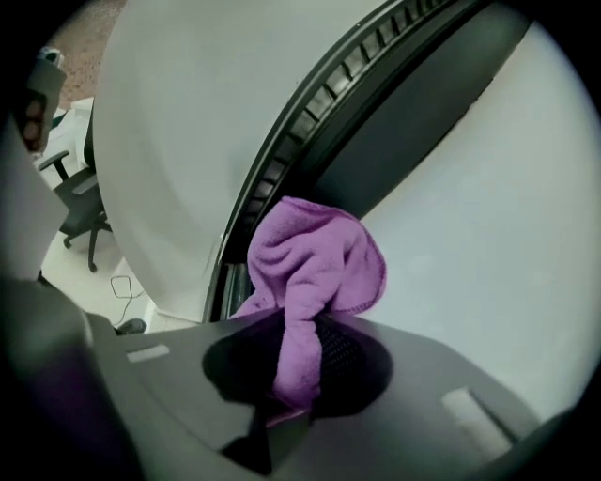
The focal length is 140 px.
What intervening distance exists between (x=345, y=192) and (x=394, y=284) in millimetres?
72

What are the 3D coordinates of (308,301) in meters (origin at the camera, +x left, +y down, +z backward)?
(-0.004, 0.041, -0.089)

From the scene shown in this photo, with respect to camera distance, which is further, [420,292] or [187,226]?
[187,226]

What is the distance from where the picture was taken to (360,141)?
0.072 metres

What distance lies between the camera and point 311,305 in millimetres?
88

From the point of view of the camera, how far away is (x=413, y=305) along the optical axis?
0.218 ft

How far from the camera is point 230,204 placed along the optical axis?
187 mm

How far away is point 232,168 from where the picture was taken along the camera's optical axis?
15.5cm

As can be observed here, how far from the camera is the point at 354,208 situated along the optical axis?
108mm

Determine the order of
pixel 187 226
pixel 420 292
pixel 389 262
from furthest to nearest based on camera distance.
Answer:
pixel 187 226 → pixel 389 262 → pixel 420 292

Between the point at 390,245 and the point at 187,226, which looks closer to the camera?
the point at 390,245

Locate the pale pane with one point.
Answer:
[487,208]

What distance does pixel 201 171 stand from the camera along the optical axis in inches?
5.88

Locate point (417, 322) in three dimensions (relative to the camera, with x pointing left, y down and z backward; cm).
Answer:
(-6.6, 4.8, -6.1)

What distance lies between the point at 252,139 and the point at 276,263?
14.1cm

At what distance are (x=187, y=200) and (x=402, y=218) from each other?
25.8 cm

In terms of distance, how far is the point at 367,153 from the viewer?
0.078m

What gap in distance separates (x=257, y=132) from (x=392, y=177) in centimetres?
14.3
